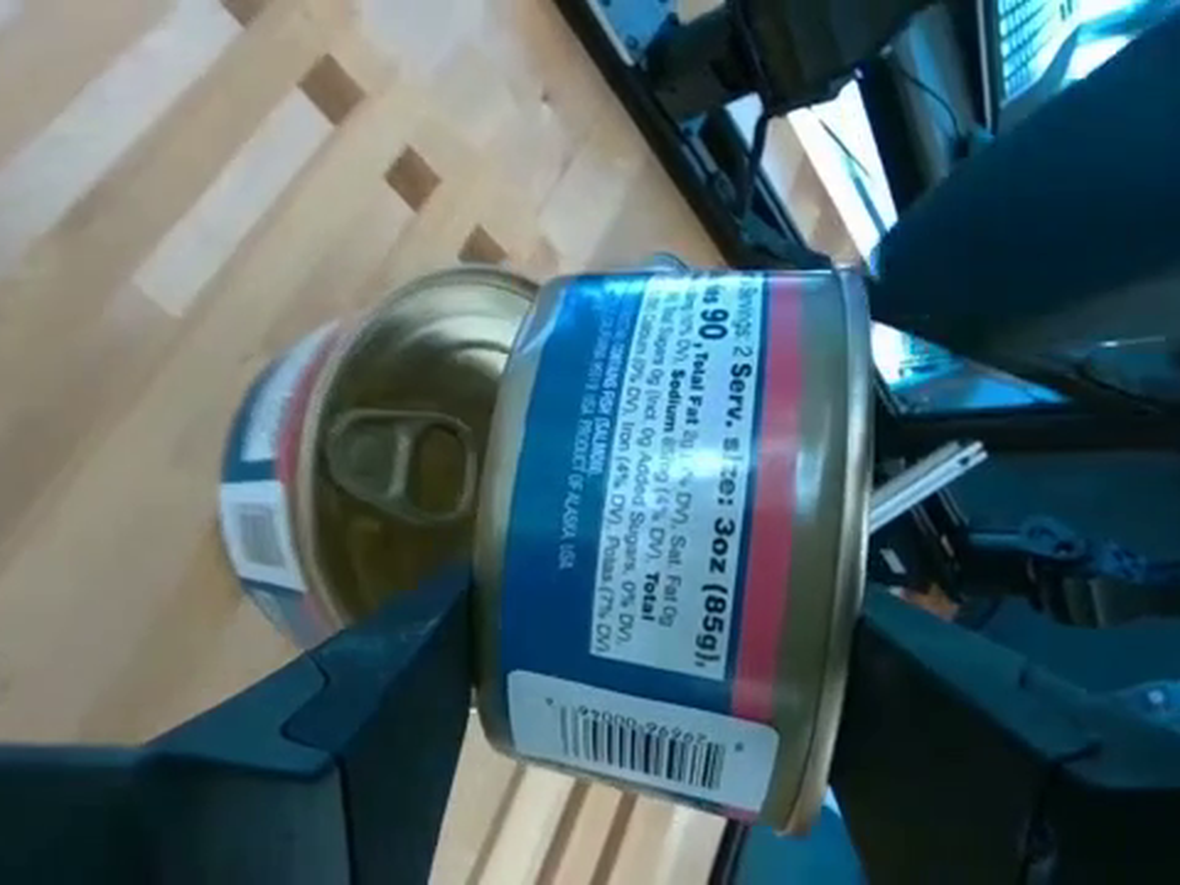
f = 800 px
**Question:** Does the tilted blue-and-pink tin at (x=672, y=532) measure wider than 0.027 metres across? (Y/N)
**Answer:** Y

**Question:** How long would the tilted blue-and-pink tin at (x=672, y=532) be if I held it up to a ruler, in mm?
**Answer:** About 63 millimetres

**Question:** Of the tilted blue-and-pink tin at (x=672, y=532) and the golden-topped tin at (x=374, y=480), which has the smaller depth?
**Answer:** The tilted blue-and-pink tin

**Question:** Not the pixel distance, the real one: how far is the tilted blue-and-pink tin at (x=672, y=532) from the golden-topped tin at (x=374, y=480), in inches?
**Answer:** About 2.8 inches

